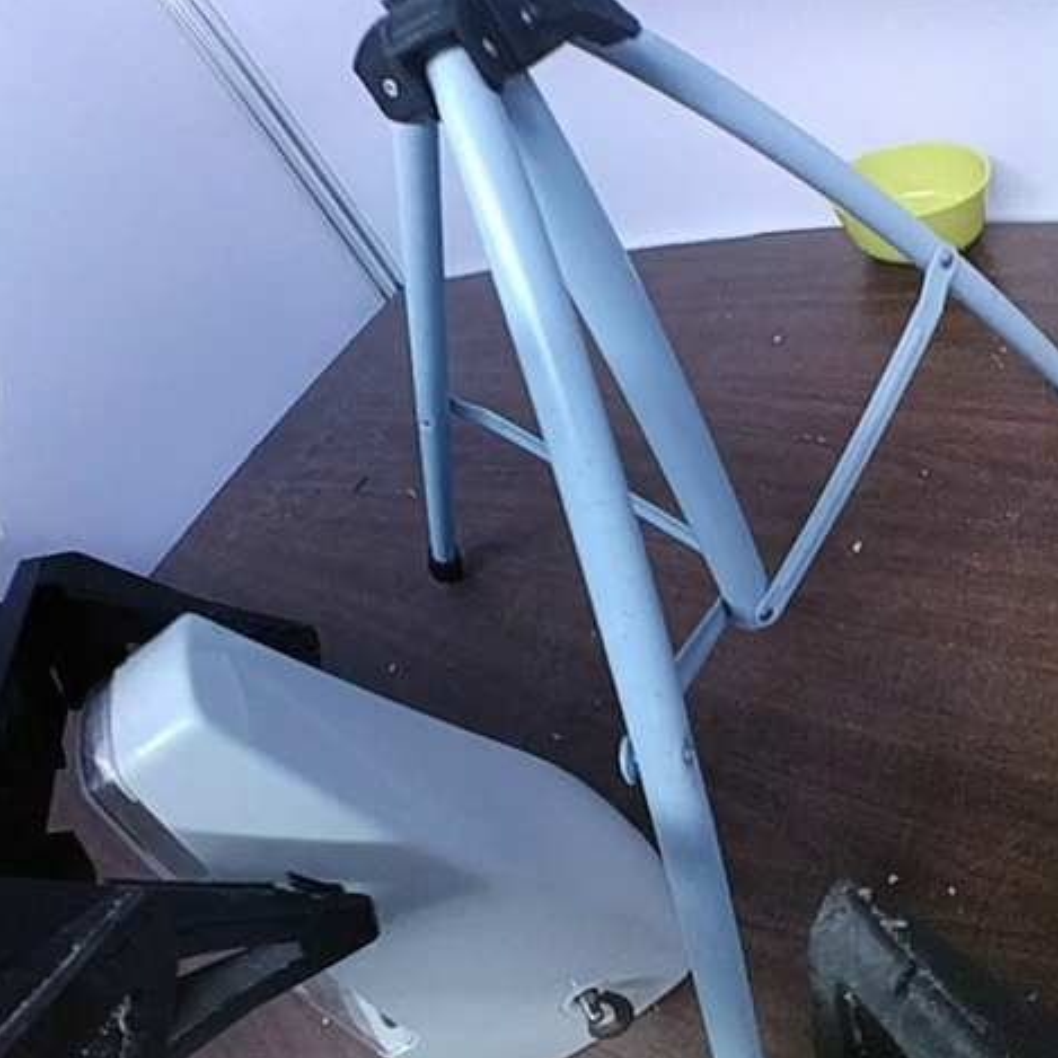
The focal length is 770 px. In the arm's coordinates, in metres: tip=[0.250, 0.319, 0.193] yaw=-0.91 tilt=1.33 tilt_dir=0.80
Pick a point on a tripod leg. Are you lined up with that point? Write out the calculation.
Tripod leg: pixel (567, 400)
Where the gripper would land if lowered vertically: (718, 1052)
Offset right in the image ~ 0.028 m (measured in the arm's xy plane; from this camera angle, the point appears left of the landing spot)
Offset up in the image ~ 0.090 m
Image right, in the arm's axes = (cos(yaw), sin(yaw)) = (cos(-0.91), sin(-0.91)) = (0.614, -0.790)
Image up, in the arm's axes = (-sin(yaw), cos(yaw)) = (0.790, 0.614)
Move = offset right * image right + offset up * image up = 0.028 * (0.614, -0.790) + 0.090 * (0.790, 0.614) = (0.088, 0.033) m
New position = tip + move = (0.250, 0.319) + (0.088, 0.033) = (0.338, 0.352) m
Distance to move = sqrt(0.088**2 + 0.033**2) = 0.094 m
Lined up (within 0.02 m)? 0.094 >= 0.02, so no
